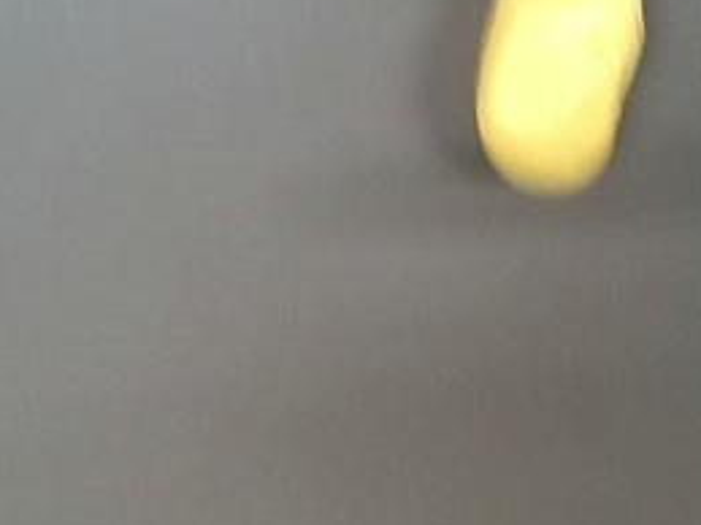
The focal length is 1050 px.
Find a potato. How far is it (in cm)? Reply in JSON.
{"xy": [556, 63], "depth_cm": 37.3}
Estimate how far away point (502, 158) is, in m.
0.398
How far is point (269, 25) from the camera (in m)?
0.411
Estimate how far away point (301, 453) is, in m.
0.467
